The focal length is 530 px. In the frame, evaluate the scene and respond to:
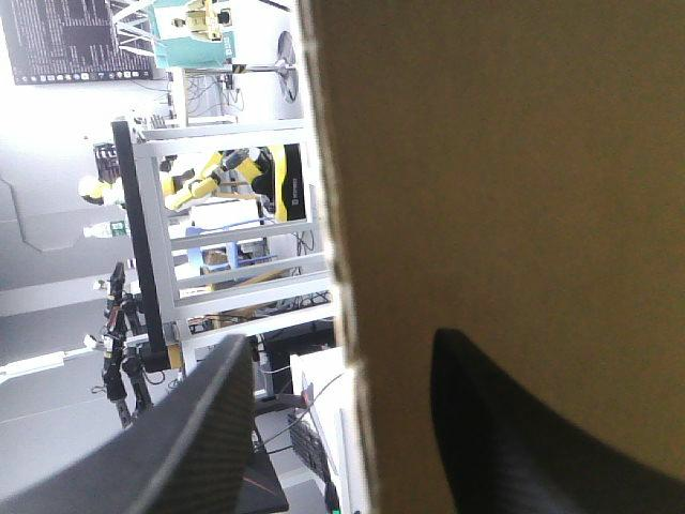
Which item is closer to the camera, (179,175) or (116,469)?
(116,469)

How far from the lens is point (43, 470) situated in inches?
116.18

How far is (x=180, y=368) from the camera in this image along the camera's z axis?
6.672ft

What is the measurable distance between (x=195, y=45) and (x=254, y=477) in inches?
80.25

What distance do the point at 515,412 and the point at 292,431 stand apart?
6.562 ft

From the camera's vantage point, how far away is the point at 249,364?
111mm

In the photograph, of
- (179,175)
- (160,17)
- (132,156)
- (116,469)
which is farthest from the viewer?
(179,175)

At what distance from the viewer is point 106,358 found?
1.917 meters

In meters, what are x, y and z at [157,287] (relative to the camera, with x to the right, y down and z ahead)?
(-0.644, 0.204, 1.898)

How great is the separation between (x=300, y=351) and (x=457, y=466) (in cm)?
218.8

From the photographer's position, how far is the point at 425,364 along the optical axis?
0.138 meters

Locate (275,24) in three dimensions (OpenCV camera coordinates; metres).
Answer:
(-0.417, -1.376, 3.543)

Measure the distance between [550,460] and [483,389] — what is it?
0.021 meters

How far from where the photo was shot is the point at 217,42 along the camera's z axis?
267.3cm

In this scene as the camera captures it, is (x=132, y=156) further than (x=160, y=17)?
No

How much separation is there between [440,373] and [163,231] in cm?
184.2

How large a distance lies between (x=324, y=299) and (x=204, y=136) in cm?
104.5

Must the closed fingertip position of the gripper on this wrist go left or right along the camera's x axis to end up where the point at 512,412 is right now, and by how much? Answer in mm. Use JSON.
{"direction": "right", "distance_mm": 25}

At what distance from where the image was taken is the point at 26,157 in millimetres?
4253

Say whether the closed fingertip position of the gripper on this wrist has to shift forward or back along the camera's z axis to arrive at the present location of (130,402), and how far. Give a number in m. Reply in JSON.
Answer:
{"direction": "forward", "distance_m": 1.886}

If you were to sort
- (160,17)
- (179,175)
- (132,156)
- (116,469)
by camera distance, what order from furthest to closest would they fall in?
(179,175) > (160,17) > (132,156) > (116,469)

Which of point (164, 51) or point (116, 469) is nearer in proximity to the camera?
point (116, 469)

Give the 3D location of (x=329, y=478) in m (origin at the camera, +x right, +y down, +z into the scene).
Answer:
(-0.029, 0.784, 1.685)

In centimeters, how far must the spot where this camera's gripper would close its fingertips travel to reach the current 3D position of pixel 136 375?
204.5

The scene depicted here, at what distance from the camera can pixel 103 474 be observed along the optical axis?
0.219 feet

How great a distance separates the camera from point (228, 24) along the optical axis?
252.3cm

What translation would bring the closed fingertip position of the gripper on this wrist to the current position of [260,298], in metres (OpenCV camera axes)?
(-0.325, 0.252, 2.085)
